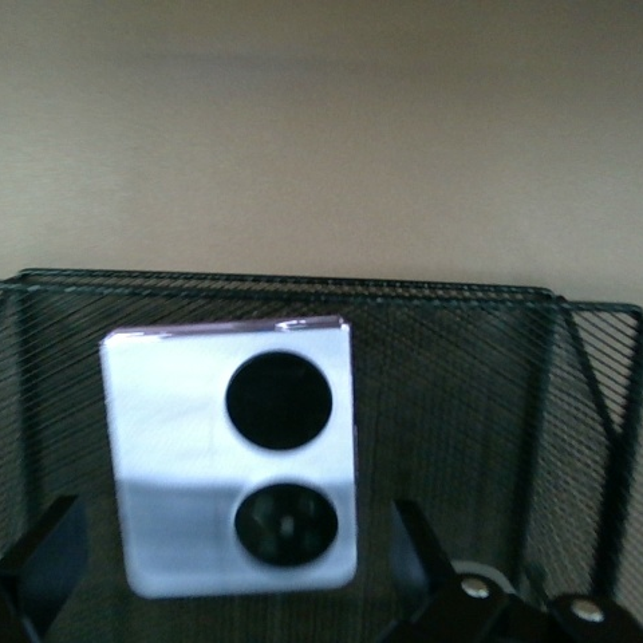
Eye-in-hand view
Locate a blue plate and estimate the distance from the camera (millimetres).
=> No blue plate visible.
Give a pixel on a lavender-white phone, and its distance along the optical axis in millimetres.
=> (231,456), 157 millimeters
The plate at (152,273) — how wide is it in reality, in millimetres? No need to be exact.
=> Not in frame.
